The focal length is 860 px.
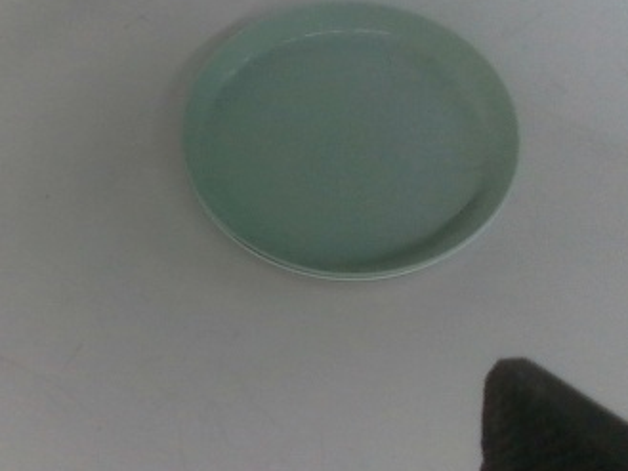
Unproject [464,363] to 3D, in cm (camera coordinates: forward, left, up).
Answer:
(46.3, -7.7, -6.6)

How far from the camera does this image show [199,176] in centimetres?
50.0

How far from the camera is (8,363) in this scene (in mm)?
450

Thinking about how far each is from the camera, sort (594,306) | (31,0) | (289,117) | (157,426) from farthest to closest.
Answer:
1. (31,0)
2. (289,117)
3. (594,306)
4. (157,426)

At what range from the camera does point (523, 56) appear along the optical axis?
570 millimetres

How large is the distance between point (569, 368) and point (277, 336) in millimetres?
148

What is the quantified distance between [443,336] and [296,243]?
93 millimetres

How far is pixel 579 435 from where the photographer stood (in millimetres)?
99

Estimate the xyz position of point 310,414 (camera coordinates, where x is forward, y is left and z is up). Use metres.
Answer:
(0.446, 0.002, -0.091)

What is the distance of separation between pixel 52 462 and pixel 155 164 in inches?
7.31

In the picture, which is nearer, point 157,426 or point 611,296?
point 157,426

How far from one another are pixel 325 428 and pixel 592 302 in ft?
0.519

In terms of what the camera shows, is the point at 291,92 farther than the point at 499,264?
Yes

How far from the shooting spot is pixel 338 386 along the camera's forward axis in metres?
0.454

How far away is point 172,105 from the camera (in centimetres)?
54.4

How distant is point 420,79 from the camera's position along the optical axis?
21.86 inches

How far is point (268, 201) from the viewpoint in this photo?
50.4cm

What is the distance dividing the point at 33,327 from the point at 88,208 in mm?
79

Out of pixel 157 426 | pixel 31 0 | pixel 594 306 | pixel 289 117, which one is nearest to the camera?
pixel 157 426

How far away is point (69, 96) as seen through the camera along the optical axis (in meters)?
0.544

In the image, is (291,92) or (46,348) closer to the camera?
(46,348)

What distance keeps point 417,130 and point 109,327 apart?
0.219 metres

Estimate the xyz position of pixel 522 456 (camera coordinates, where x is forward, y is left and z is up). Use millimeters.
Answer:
(111, -25, -27)
